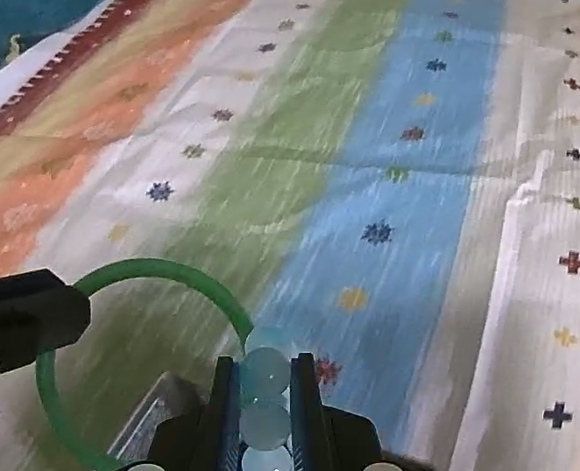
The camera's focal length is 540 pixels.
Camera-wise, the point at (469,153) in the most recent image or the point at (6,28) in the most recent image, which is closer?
The point at (469,153) in the most recent image
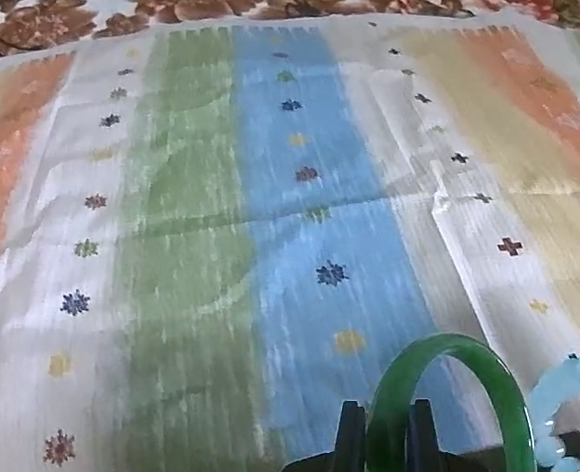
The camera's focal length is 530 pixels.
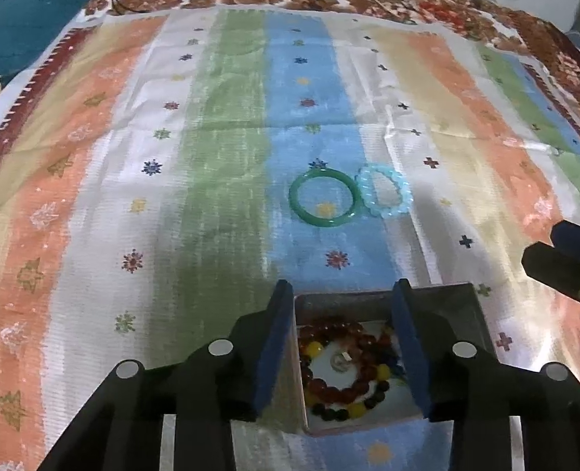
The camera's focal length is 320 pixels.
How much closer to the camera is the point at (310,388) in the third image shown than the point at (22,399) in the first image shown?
8.7 centimeters
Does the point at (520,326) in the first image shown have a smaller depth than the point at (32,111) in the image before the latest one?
Yes
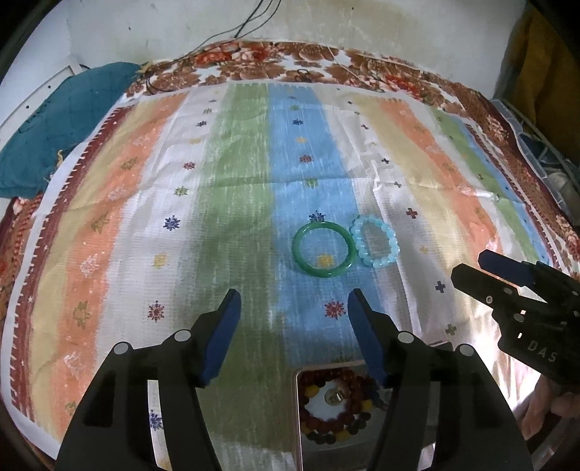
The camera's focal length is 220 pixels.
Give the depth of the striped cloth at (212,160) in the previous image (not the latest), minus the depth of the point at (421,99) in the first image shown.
-14.2 centimeters
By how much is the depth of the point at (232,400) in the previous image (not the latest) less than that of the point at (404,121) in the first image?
39.1 centimeters
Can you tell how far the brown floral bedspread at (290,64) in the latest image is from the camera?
56.8 centimeters
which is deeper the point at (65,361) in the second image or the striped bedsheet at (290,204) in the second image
The striped bedsheet at (290,204) in the second image
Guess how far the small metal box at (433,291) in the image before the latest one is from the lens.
21.7 centimeters
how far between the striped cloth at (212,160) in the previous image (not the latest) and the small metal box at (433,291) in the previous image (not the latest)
26.0 centimeters
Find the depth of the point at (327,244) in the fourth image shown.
26.3 centimeters
